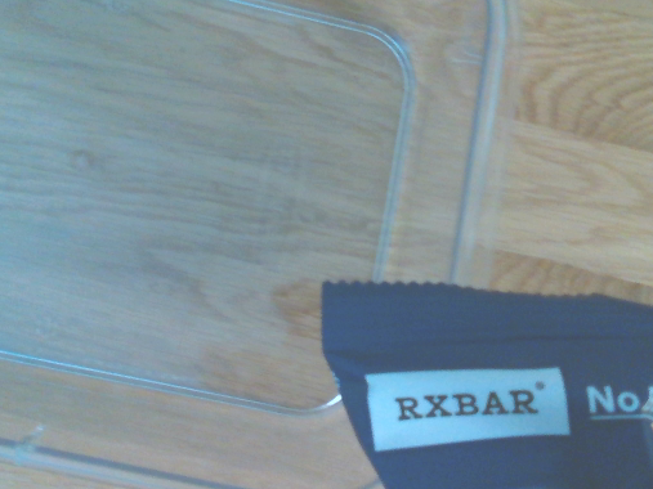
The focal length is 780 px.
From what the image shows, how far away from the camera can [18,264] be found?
0.284 m

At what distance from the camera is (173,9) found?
0.961 ft

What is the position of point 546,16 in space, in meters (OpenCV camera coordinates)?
(0.085, -0.088, 0.300)

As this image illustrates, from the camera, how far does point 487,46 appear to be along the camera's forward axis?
0.980ft

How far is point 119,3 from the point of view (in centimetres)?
29.2

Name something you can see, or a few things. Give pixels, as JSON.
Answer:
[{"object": "protein bar", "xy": [514, 424]}]

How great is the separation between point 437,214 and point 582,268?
0.058 metres

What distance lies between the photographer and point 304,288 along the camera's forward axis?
0.289 meters

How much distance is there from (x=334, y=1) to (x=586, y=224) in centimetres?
12.8

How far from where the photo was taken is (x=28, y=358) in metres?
0.282

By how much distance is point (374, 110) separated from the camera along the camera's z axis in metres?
0.295

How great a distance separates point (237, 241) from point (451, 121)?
9.3 centimetres

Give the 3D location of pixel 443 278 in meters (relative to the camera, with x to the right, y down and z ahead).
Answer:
(0.044, 0.013, 0.293)

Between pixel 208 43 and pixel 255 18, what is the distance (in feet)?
0.066

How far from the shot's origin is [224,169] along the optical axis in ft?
0.952
